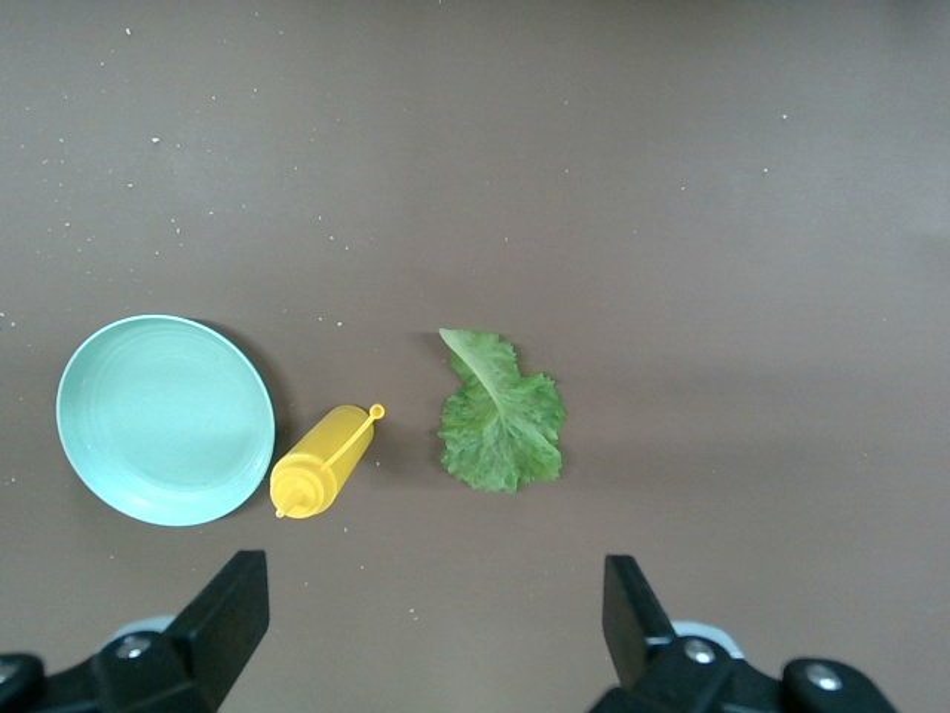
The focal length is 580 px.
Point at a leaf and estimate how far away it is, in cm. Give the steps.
Pixel: (502, 422)
Edges: (500, 491), (502, 339)
Apparent span = √((502 - 500)² + (491 - 339)²) = 152 px
Physical span ≈ 14.2 cm
Depth = focal length · physical span / apparent span = 580 · 14.2 / 152 = 54.2 cm
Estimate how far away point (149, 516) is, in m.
0.536
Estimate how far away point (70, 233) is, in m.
0.510
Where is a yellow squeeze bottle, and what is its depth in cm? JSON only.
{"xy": [308, 479], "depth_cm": 39.0}
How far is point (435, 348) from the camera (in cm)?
52.7
